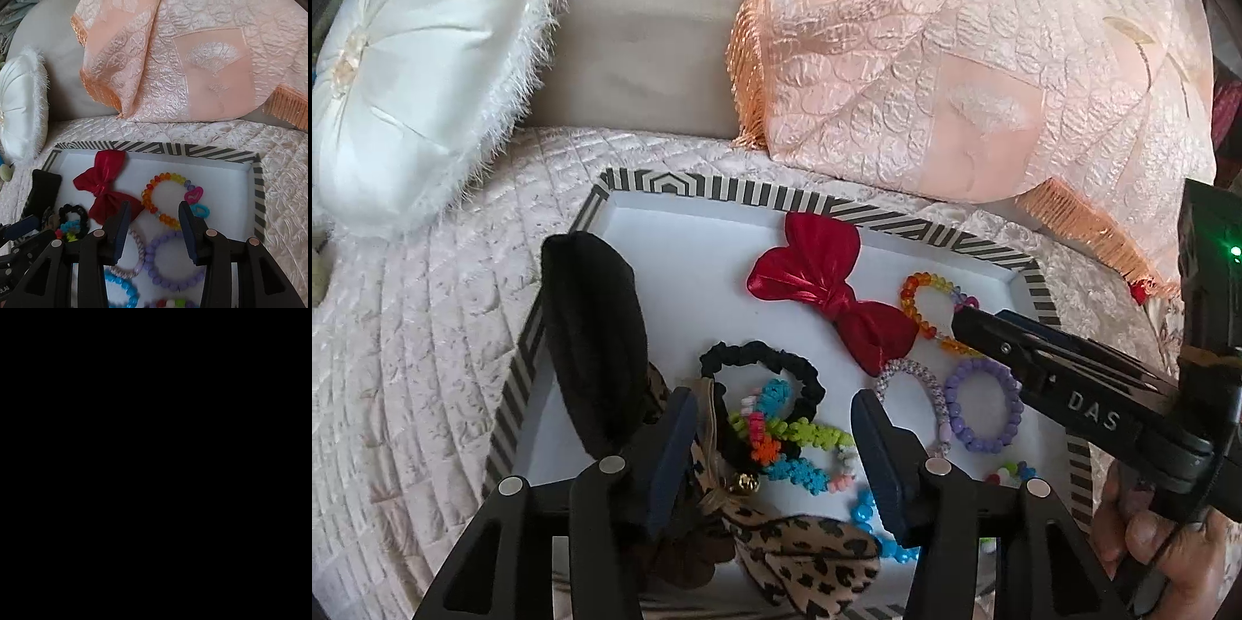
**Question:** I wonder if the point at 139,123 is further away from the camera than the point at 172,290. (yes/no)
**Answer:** Yes

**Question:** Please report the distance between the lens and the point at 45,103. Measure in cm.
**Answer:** 27.1

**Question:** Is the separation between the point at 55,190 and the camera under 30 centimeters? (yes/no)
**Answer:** Yes

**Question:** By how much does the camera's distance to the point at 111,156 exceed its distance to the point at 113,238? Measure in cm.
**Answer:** 12.1

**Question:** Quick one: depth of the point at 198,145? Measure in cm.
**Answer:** 14.8

